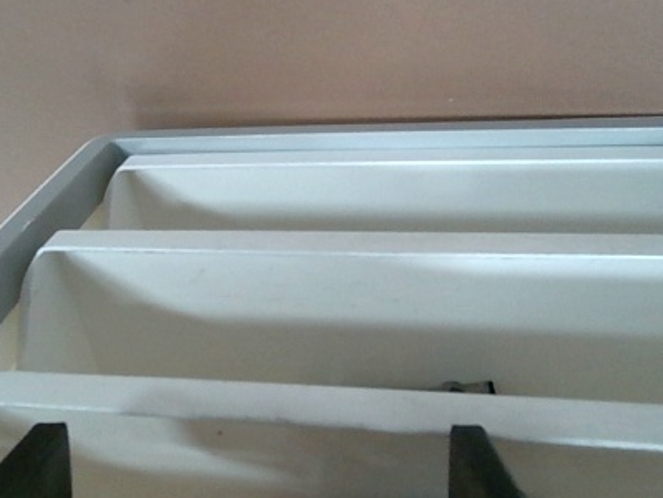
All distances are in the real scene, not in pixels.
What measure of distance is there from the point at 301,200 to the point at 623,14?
142 mm

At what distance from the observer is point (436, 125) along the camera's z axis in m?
0.265

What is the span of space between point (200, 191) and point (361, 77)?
0.085 m

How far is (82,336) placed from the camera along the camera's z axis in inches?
9.40

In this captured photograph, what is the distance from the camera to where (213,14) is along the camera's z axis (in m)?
0.259

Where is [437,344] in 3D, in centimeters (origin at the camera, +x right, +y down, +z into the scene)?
(3.7, 3.3, 22.7)

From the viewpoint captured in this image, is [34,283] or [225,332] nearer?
[34,283]

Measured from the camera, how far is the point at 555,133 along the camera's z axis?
0.831ft

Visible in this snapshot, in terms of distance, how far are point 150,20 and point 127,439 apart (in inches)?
7.02

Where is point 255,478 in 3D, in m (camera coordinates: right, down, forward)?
(-0.020, 0.060, 0.170)

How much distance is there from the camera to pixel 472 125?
264 mm

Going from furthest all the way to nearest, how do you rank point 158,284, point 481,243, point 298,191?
1. point 298,191
2. point 158,284
3. point 481,243

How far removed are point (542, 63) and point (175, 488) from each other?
0.201 m

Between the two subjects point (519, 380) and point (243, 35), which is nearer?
point (519, 380)

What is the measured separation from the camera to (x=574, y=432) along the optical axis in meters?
0.143

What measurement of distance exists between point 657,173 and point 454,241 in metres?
0.096

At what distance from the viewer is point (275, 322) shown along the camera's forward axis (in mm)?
233

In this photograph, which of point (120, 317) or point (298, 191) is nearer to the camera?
point (120, 317)

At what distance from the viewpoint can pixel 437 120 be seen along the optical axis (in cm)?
27.3

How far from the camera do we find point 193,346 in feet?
0.802

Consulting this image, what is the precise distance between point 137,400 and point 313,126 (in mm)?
153

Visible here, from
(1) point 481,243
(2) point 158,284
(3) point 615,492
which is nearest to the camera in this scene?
(3) point 615,492

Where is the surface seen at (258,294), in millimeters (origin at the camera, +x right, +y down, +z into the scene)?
(-26, 16, 224)
